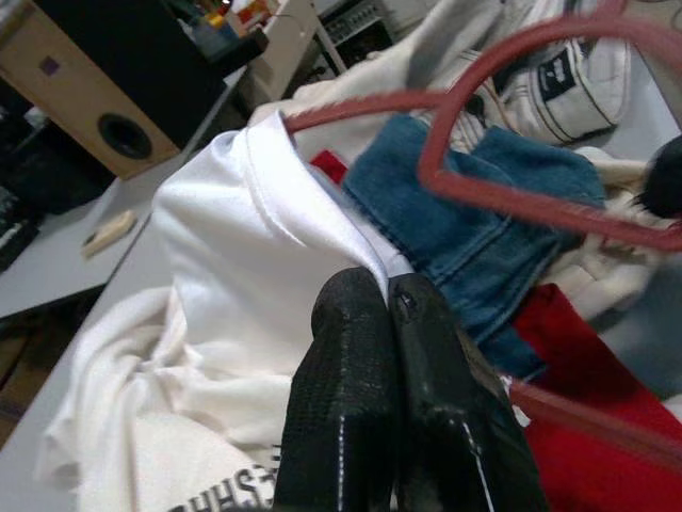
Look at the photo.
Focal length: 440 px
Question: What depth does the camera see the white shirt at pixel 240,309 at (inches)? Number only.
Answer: 6.3

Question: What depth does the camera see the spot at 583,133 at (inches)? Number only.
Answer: 11.8

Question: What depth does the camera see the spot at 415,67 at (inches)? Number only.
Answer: 13.7

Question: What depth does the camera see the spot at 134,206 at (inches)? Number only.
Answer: 31.1

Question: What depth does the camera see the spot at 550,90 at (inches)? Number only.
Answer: 11.8

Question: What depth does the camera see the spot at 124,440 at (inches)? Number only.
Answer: 7.7

